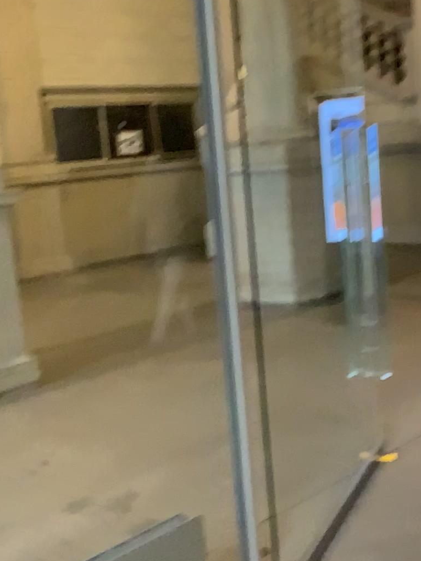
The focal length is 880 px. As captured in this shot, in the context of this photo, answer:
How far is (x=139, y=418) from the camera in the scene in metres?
4.86

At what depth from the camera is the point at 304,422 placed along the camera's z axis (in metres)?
4.63

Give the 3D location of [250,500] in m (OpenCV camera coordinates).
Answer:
(0.15, 0.82, 3.25)

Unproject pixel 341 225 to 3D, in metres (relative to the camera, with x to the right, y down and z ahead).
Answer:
(0.59, -0.25, 3.96)

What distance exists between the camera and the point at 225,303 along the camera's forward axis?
2.88 meters

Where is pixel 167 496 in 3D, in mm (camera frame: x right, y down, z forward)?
(-186, 944, 3835)

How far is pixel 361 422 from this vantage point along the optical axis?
4562mm

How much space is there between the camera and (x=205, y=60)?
2.79 meters

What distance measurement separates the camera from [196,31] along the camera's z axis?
9.11 ft

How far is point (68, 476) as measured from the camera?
164 inches

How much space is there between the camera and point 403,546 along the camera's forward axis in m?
3.20

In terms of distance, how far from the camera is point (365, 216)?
395cm
